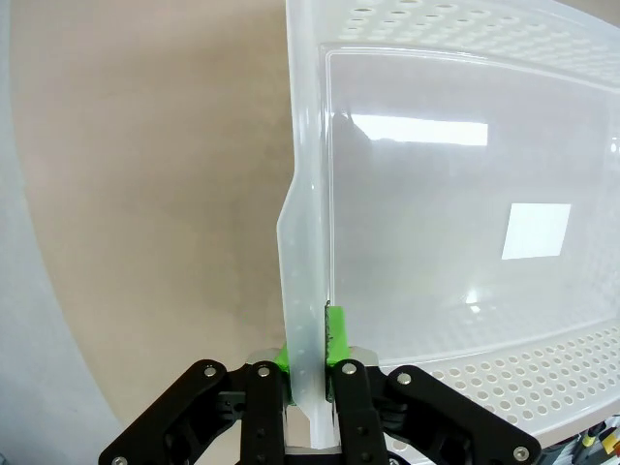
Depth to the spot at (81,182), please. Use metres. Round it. 0.17 m.
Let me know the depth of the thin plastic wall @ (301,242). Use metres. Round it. It's roughly 0.10 m from the lens.
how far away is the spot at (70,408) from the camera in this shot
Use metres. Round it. The camera is 0.24 m from the spot at (70,408).
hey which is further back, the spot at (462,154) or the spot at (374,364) The spot at (462,154) is farther.
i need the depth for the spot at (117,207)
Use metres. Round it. Roughly 0.17 m.
